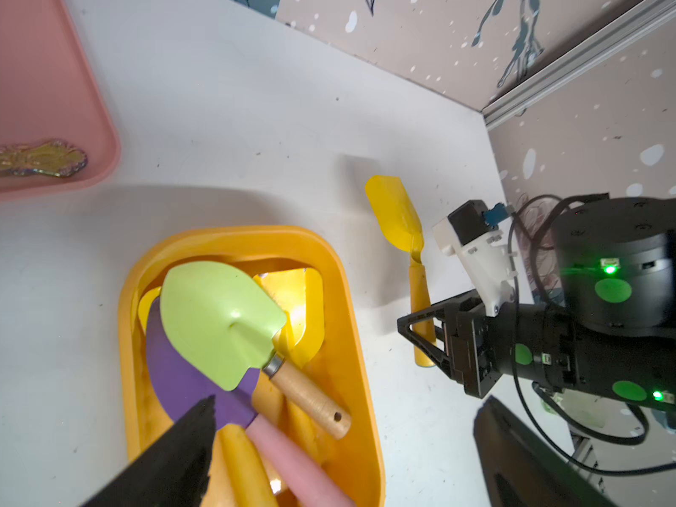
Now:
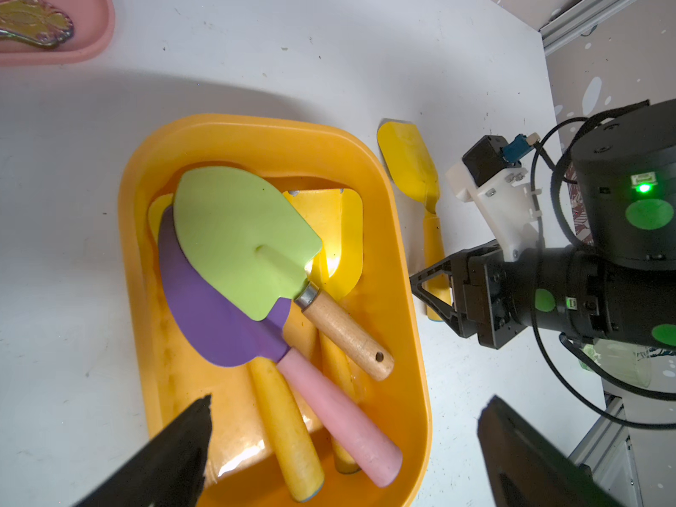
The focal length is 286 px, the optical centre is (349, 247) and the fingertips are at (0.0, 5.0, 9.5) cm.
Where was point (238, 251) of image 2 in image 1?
[213, 330]
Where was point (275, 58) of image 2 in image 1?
[251, 162]
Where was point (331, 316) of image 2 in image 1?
[294, 382]
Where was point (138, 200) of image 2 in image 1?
[133, 299]
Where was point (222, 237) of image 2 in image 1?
[200, 319]
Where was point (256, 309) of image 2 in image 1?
[228, 380]
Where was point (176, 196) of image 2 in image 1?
[162, 289]
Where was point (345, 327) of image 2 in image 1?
[307, 391]
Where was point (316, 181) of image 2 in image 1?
[284, 262]
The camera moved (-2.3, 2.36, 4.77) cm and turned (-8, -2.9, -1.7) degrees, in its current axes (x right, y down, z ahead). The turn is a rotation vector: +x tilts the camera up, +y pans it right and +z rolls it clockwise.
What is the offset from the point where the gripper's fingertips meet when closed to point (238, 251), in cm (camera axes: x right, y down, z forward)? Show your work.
In image 1: (213, 330)
Lens distortion: small, but non-square pixels can throw off triangulation
Estimated depth ≈ 19.0 cm
Right of the camera = (x − centre x) × depth / focal length = (238 − 349) × 19.0 / 286 = -7.4 cm
Down from the camera = (y − centre y) × depth / focal length = (251 − 247) × 19.0 / 286 = 0.3 cm
From the fingertips = (right, down, depth) − fingertips = (-7.4, 0.3, 19.0) − (0.0, 5.0, 9.5) = (-7.4, -4.7, 9.5) cm
Would the fingertips close on that exact spot? no
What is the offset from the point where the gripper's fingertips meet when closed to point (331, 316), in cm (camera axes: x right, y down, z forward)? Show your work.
In image 1: (294, 382)
Lens distortion: small
Without the rotation = (294, 382) rotated by (8, 2.9, 1.7) degrees = (308, 334)
Shift in x = 308 − 331 = -23 px
Pixels from centre = 308 − 349 = -41 px
Depth = (focal length × move right − pixels from centre × move ahead) / shift = (286 × (-2.3) − (-41) × 4.77) / (-23) = (-657.8 − (-195.57)) / (-23) = -462.23 / (-23) = 20.1 cm
Right of the camera ≈ -1.2 cm
Down from the camera ≈ 4.6 cm
From the fingertips = (right, down, depth) − fingertips = (-1.2, 4.6, 20.1) − (0.0, 5.0, 9.5) = (-1.2, -0.4, 10.6) cm
Would the fingertips close on that exact spot? no
